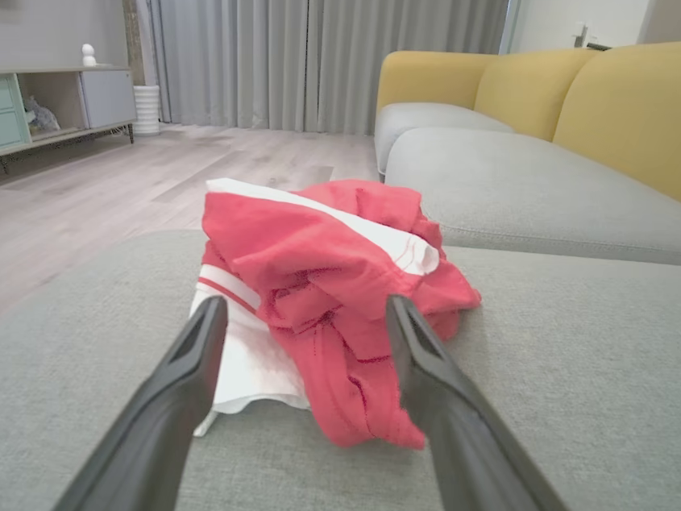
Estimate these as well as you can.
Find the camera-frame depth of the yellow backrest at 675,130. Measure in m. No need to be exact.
0.96 m
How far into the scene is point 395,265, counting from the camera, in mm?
188 mm
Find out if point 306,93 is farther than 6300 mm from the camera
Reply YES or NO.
NO
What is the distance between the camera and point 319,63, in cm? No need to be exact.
339 cm
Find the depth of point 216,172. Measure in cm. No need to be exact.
210 cm
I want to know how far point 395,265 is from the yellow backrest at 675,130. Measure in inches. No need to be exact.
44 in
